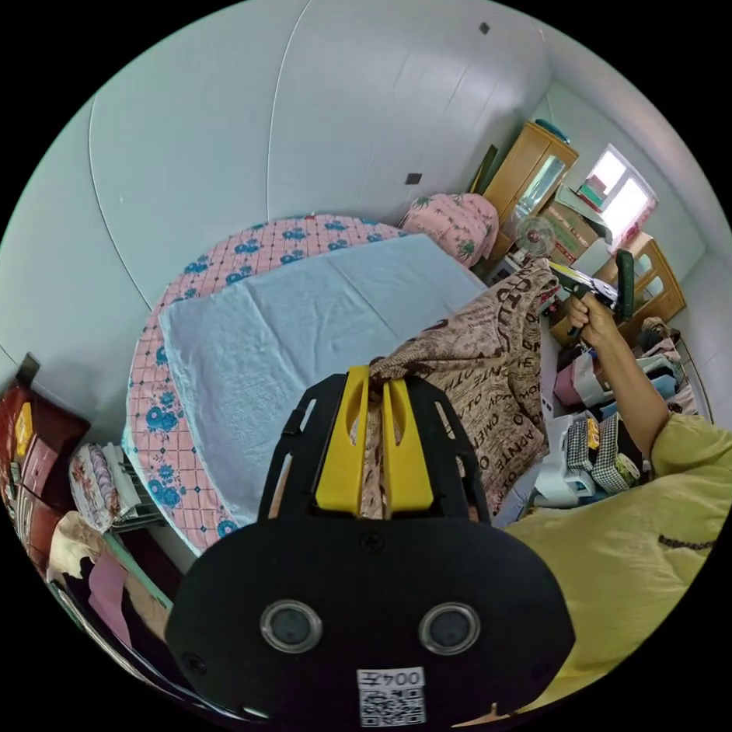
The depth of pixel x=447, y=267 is 1040 mm.
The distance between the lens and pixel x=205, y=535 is 345 mm.
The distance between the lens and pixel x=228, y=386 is 529 mm.
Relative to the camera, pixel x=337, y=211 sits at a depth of 1198 mm.
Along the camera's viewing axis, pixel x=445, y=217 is 1520 mm out.
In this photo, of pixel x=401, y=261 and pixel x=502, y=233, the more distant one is pixel x=502, y=233.
